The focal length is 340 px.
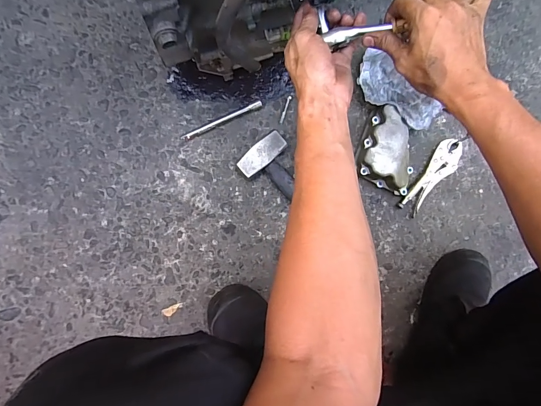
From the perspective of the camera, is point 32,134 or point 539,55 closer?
point 32,134

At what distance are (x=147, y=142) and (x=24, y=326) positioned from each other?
0.339 meters

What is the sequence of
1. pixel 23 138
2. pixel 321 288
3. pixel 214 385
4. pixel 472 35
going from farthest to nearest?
pixel 23 138
pixel 472 35
pixel 321 288
pixel 214 385

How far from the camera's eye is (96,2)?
58.7cm

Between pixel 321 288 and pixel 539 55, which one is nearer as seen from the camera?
pixel 321 288

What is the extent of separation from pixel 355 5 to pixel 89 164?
0.556 m

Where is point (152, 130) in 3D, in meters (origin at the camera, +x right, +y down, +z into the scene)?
(-0.198, -0.123, 0.588)

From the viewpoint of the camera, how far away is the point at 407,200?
2.021ft

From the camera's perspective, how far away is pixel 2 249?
21.85 inches

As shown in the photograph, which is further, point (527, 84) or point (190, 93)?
point (527, 84)

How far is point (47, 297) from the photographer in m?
0.556

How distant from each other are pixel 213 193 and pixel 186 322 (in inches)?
8.63

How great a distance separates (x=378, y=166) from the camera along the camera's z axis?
56.8cm

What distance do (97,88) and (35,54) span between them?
10.6 centimetres

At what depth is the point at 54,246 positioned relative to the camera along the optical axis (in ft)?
1.847

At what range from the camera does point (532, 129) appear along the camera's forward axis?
288mm

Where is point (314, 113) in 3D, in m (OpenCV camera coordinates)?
(0.047, -0.093, 0.348)

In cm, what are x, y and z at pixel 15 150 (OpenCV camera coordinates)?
(-39.7, -8.2, 56.2)

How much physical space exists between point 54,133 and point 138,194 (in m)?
0.160

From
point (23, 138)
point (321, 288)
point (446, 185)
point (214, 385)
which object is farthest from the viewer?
point (446, 185)

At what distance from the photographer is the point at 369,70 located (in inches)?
23.11

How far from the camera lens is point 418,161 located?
63.1cm

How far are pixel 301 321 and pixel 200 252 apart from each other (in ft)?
1.180
